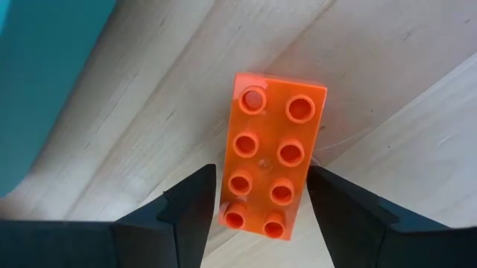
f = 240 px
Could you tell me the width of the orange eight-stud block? Approx. 2.9 centimeters.
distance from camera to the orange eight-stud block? Approx. 8.4 centimeters.
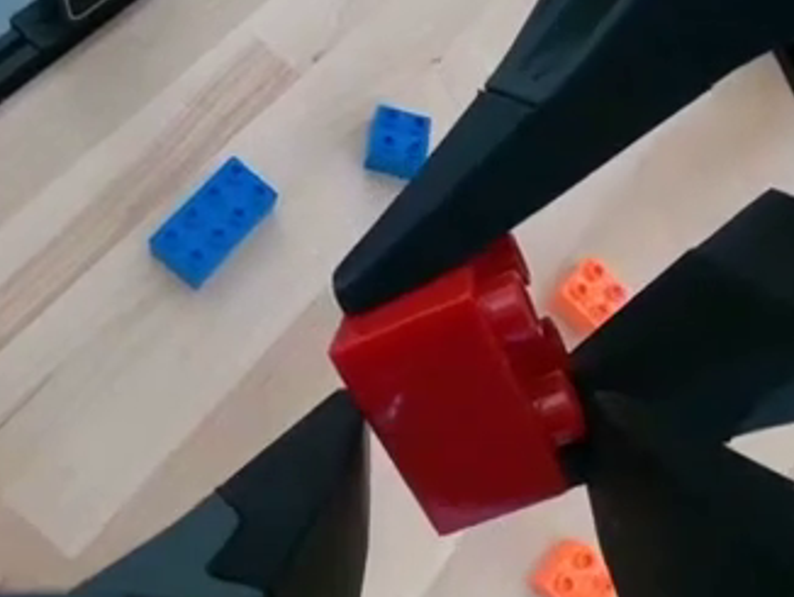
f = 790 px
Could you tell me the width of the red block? Approx. 2.6 centimeters.
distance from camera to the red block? Approx. 9.8 centimeters.
